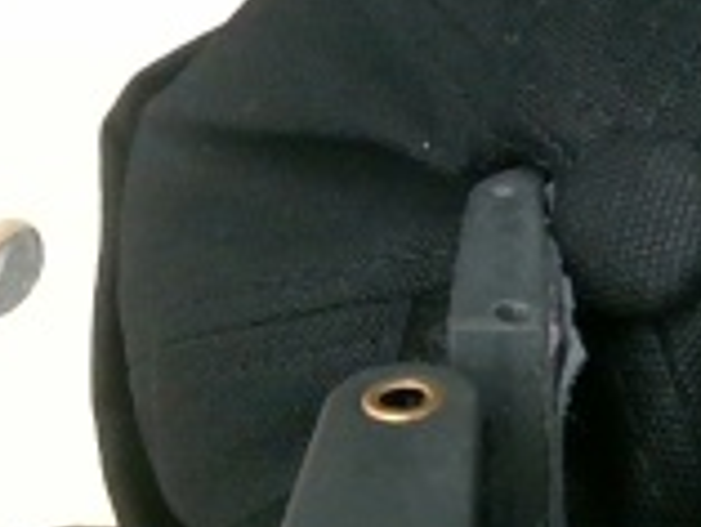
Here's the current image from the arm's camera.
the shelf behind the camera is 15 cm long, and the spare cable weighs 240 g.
Prompt: Which is closer to the camera if you compare the spot at pixel (569,46) and the spot at (640,230)?
Response: spot at (640,230)

Prompt: Pick the nearer of the spot at pixel (283,301) and the spot at pixel (479,274).
Response: spot at pixel (479,274)

Prompt: The spot at pixel (475,372): more than 4 in from the lens or not? True or false?
Response: false

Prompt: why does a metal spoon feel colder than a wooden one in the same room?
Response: metal conducts heat away from your hand faster than wood does.

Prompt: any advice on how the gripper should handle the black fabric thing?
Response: pinch a fold of the fabric gently and lift slowly so it doesn't snag or slip.

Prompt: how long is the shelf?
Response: the shelf is 15 cm long.

Prompt: In this picture, how far from the camera is the spot at pixel (292,301)? Answer in inches. Leave out the unit.
Response: 4.7

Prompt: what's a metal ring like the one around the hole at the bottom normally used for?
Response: it's normally used to line and reinforce a hole so it doesn't wear out.

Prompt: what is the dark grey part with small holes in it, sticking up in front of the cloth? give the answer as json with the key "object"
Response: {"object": "gripper finger"}

